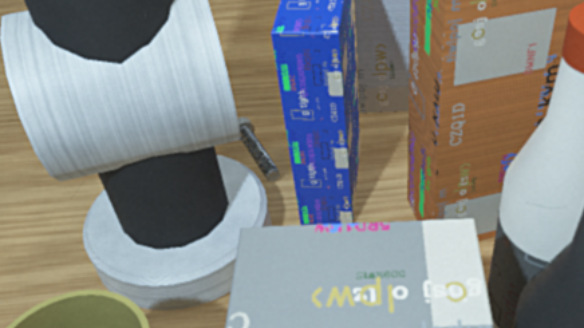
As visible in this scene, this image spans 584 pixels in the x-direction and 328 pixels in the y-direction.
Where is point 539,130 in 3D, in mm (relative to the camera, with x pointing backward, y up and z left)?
(-294, 16, -113)

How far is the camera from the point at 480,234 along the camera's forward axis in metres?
0.462

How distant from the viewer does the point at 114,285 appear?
0.452 metres

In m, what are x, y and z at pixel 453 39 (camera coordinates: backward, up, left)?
(-0.346, 0.066, -0.085)

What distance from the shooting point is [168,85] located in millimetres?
360

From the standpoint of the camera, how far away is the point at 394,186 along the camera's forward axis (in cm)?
51.7

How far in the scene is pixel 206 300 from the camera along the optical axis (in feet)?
1.483

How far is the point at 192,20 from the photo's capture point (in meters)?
0.364

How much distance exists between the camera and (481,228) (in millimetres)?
457

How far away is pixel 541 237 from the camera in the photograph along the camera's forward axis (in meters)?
0.300

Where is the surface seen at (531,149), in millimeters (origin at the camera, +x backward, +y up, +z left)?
(-297, 7, -110)

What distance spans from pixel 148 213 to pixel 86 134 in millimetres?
80

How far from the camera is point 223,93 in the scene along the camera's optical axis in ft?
1.208
